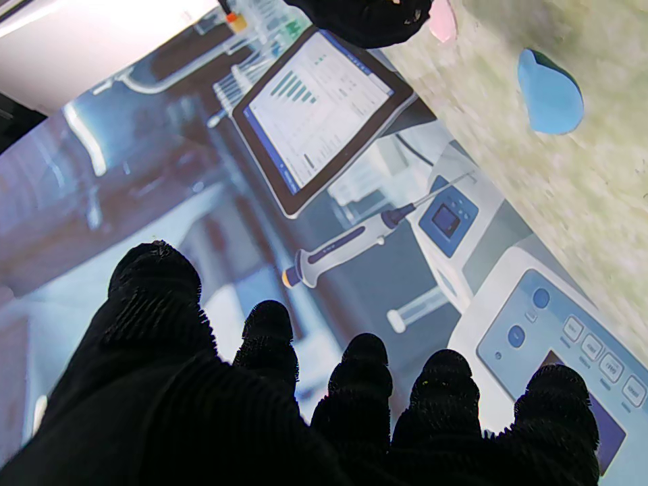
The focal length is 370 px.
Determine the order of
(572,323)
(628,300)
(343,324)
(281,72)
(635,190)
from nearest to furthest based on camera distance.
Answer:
1. (635,190)
2. (628,300)
3. (572,323)
4. (343,324)
5. (281,72)

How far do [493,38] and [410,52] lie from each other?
0.945 feet

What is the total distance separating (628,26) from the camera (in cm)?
19.0

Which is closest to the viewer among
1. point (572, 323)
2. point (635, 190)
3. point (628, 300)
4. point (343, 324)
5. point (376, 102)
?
point (635, 190)

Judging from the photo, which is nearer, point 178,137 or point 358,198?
point 358,198

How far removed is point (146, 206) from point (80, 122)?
1.381ft

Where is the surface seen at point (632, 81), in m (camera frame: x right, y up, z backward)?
(0.187, 0.098, -0.211)

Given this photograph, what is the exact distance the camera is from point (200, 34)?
3.578 ft

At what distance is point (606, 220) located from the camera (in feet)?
1.125

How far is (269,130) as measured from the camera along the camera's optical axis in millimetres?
891

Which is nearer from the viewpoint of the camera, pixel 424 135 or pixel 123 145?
pixel 424 135

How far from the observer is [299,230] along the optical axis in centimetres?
77.2

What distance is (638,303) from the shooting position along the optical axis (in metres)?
0.385

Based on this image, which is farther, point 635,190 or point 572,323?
point 572,323

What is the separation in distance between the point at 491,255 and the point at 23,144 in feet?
4.442

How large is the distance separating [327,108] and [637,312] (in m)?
0.692

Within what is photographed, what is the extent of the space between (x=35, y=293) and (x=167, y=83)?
25.58 inches

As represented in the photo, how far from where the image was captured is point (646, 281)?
340mm

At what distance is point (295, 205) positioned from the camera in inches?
31.31

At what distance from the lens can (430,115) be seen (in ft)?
2.475

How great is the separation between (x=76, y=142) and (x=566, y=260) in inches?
49.29

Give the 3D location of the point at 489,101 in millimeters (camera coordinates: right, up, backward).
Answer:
(198, 168, -427)

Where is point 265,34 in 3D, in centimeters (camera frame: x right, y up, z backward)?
(-15.7, 56.8, -101.0)
